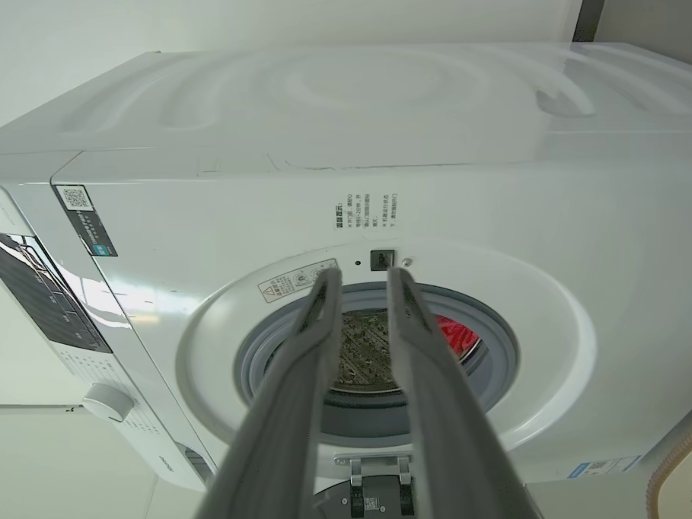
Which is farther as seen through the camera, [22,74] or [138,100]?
[22,74]

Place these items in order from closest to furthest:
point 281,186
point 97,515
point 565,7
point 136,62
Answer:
point 281,186, point 136,62, point 565,7, point 97,515

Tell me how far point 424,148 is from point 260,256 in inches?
6.20

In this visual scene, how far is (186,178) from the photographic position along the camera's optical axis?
271 mm

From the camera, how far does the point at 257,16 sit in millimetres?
701

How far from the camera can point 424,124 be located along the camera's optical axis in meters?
0.331

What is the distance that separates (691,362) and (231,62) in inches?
29.40

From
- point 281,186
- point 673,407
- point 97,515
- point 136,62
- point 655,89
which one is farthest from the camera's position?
point 97,515

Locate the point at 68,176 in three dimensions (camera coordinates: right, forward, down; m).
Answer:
(-0.201, 0.275, -0.060)

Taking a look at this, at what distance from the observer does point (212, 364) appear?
435mm

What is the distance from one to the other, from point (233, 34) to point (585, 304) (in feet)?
2.453

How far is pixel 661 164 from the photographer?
0.878 ft

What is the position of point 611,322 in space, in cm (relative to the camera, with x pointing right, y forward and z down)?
(27.5, 37.5, 6.5)

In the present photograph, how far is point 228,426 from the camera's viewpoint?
0.527 m

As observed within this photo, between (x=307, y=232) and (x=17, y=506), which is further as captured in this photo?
(x=17, y=506)

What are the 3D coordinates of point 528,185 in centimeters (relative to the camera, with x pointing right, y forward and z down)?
(13.6, 27.4, -5.6)

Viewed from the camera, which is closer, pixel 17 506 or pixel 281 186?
pixel 281 186

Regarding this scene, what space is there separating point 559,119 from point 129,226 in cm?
38.0

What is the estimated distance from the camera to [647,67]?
19.93 inches

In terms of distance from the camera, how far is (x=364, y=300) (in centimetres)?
37.1

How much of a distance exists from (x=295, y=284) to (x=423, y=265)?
0.400 feet

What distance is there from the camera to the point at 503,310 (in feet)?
1.276

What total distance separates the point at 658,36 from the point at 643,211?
0.506 m
